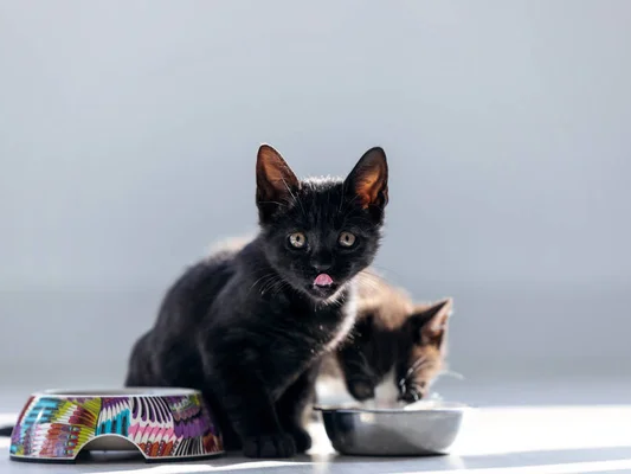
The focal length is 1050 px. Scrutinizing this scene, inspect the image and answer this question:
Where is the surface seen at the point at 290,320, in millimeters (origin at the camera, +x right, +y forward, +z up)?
(-57, 2404, -191)

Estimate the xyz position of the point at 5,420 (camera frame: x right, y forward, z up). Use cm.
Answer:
(-99, 335, -59)

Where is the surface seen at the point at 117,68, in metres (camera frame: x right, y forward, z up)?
(-1.10, 5.82, 0.94)

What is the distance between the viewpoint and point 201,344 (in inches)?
97.7

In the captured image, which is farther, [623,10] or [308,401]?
[623,10]

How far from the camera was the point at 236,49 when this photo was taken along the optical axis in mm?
5933

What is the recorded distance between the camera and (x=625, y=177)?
5967mm

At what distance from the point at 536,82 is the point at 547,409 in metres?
2.85

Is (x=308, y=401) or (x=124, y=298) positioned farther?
(x=124, y=298)

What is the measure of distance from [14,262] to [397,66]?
2394 millimetres

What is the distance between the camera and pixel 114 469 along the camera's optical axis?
6.98ft

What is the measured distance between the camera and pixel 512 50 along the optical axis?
6.06 metres

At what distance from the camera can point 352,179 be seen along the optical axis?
235cm

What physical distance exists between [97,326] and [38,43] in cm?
159

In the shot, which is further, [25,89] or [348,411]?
[25,89]

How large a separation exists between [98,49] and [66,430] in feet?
12.8

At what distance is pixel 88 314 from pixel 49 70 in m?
1.36

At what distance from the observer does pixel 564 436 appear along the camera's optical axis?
2774mm

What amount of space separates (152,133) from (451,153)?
1682mm

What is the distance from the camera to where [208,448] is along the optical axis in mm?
2372

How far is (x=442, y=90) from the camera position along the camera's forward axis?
19.8ft
